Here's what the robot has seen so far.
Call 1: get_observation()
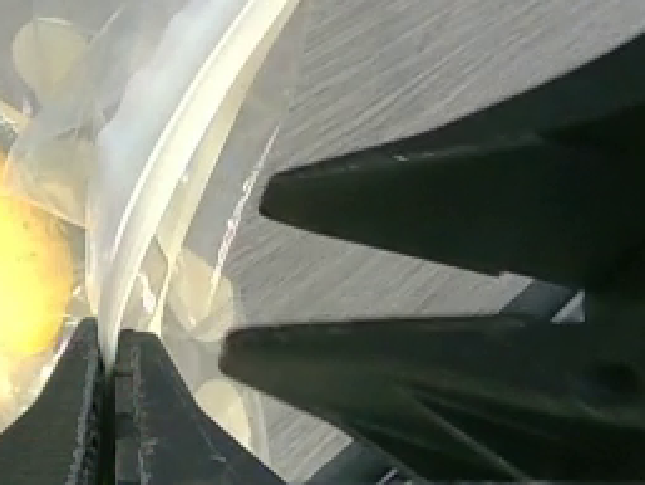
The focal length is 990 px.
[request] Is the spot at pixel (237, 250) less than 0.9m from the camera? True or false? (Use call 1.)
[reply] True
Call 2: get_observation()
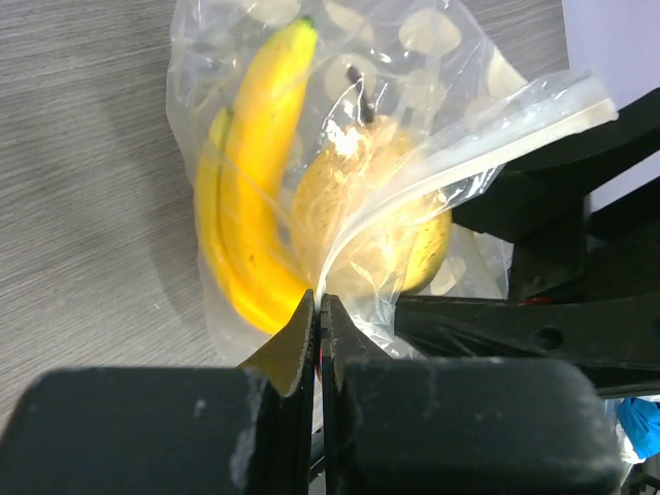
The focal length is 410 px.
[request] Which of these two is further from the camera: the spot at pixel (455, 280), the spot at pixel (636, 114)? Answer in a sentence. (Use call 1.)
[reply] The spot at pixel (455, 280) is the farther one.
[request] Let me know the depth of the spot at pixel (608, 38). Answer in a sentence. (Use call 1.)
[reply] The spot at pixel (608, 38) sits about 0.588m away.
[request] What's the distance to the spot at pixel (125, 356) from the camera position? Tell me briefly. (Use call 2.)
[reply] Approximately 0.269m.
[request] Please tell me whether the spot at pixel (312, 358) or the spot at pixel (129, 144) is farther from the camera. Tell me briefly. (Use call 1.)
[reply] The spot at pixel (312, 358).
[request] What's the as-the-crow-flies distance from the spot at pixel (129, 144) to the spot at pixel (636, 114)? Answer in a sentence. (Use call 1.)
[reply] That's roughly 0.094m.
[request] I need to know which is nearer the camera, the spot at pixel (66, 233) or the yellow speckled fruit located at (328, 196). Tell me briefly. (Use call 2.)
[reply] Looks like the yellow speckled fruit located at (328, 196).
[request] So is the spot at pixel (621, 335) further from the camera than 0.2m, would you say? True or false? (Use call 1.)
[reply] False
